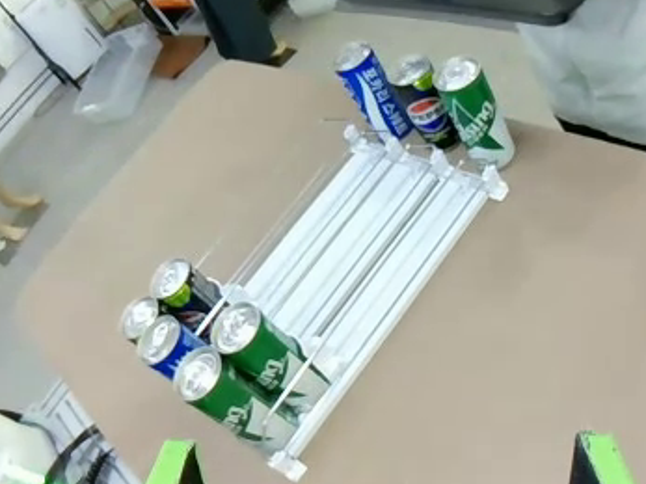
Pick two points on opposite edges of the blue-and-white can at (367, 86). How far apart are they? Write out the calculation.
Physical size ~ 13.0 cm
Opposite edges: (346, 44), (393, 135)
Size in pixels = sqrt((393 - 346)**2 + (135 - 44)**2) = 102 px
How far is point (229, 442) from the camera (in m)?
0.686
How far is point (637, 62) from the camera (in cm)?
82.0
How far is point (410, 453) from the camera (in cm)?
59.7
